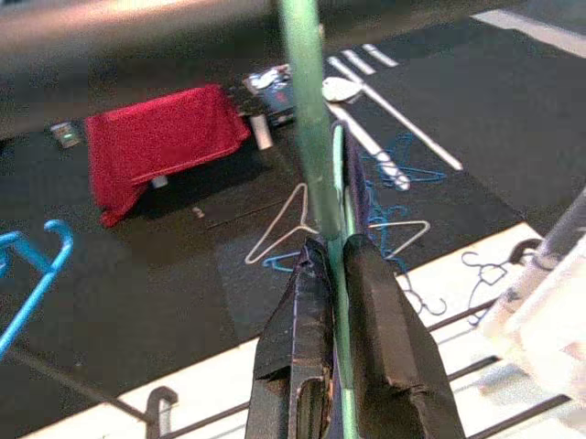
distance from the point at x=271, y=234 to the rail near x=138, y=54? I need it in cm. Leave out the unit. 102.8
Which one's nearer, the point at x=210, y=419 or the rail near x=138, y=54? rail near x=138, y=54
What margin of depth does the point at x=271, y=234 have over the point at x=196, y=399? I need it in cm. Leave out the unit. 26.2
